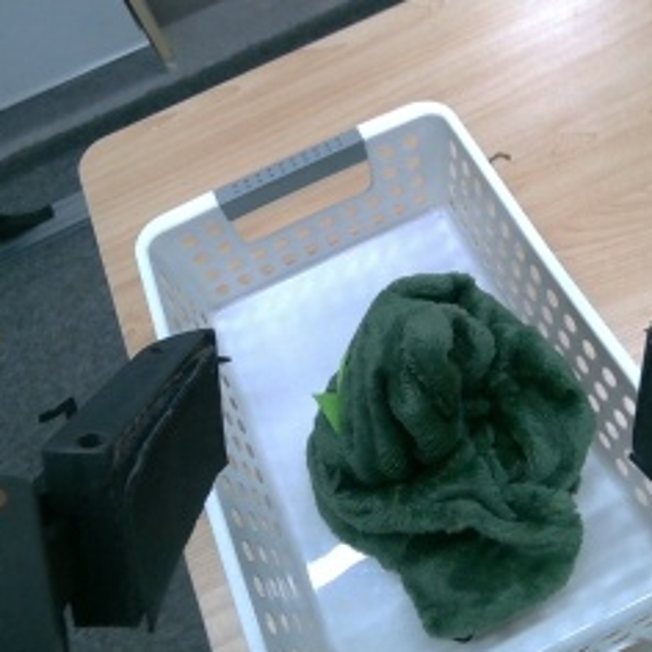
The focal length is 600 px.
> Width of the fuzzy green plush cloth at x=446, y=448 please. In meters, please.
0.124 m
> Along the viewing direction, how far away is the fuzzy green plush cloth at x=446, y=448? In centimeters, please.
22.2 cm
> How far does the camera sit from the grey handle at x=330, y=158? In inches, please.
11.9 in
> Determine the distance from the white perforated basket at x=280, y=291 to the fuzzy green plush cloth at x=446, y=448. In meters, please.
0.170 m
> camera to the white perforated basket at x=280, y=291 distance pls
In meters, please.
0.355 m
